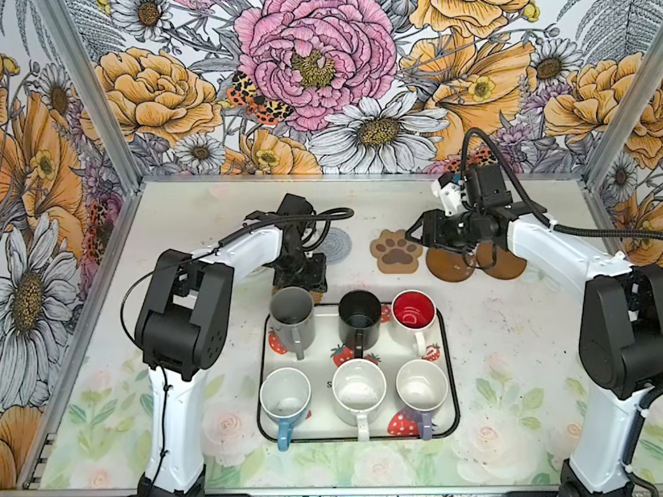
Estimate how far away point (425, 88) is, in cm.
109.8
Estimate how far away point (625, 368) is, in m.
0.521
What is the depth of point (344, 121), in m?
1.161
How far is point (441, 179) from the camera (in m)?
0.926
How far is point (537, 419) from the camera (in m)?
0.862
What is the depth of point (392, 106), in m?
1.124
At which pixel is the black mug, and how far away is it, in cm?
(359, 310), 93.6 cm
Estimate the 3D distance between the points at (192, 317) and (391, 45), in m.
0.713
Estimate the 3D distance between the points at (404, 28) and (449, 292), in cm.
55.5
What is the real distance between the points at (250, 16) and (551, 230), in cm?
70.3
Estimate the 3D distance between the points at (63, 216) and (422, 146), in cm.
82.2
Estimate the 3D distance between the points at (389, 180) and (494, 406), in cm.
64.2
